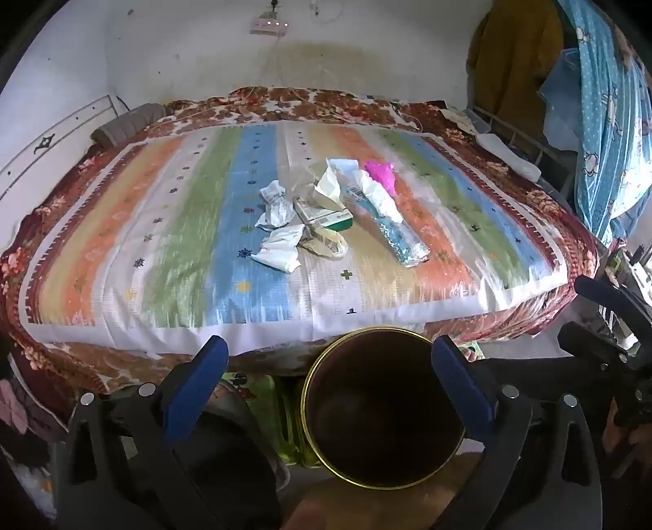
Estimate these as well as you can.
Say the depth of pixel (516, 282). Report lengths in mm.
424 mm.
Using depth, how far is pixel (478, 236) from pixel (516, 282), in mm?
135 mm.
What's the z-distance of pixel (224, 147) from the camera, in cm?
65.8 cm.
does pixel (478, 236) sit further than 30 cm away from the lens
Yes.
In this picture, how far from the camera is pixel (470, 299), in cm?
39.4 cm.
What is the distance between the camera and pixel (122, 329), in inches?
11.0 in.
